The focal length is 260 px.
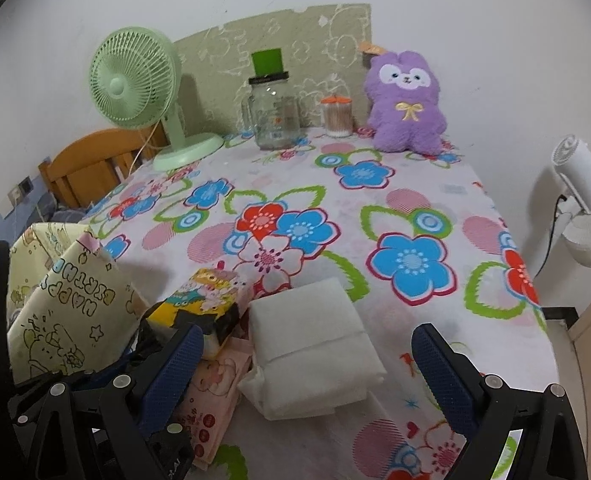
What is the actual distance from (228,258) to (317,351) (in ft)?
0.467

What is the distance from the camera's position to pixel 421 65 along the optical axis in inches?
14.12

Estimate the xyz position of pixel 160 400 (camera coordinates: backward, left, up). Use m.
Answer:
(-0.067, 0.046, -0.053)

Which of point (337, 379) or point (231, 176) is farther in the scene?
point (231, 176)

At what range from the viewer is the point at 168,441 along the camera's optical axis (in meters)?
0.073

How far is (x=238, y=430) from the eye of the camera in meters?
0.126

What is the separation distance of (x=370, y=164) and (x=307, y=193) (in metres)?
0.118

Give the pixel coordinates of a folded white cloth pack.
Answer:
(313, 344)

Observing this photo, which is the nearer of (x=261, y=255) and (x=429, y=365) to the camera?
(x=429, y=365)

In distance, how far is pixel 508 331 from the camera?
5.48 inches

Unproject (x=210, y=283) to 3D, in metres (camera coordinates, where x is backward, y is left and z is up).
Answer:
(-0.191, 0.065, -0.032)

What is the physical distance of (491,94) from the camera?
1.224 feet

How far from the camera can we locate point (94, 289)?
0.148 meters

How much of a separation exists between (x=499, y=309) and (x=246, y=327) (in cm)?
19.7

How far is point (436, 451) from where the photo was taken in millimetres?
95

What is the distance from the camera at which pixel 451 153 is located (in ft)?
1.242

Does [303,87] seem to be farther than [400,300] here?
Yes

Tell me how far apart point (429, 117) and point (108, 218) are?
568 mm
